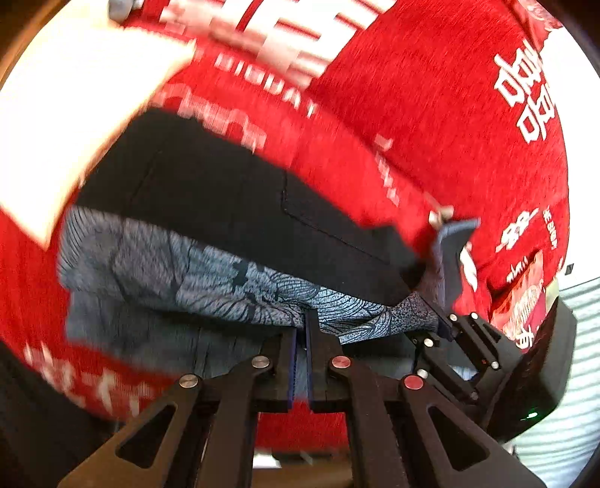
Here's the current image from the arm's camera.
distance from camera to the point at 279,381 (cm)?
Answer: 6.8 centimeters
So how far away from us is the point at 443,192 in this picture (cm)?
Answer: 45.7 centimeters
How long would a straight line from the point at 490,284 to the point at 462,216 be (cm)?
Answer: 47.5 centimeters
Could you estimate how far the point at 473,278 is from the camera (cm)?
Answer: 60.8 centimeters
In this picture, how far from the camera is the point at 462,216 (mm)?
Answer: 498 millimeters
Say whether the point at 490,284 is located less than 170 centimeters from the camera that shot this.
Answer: yes
